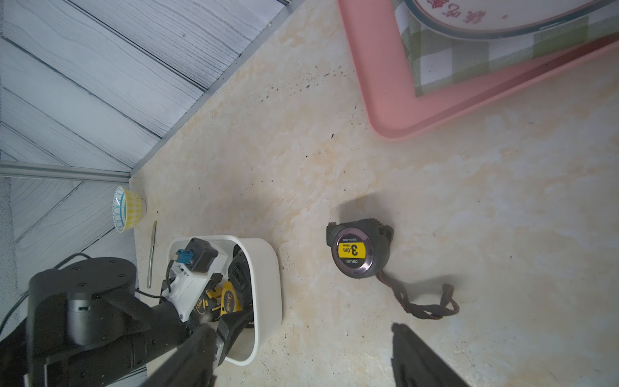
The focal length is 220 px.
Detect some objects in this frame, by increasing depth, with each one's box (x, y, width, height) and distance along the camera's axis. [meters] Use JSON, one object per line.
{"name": "green checkered cloth", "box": [392, 0, 227, 97], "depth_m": 0.200}
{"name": "black tape measure", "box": [326, 219, 68, 59], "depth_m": 0.224}
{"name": "pink tray", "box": [338, 0, 281, 140], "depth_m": 0.239}
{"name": "yellow patterned cup", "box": [113, 186, 33, 47], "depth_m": 0.582}

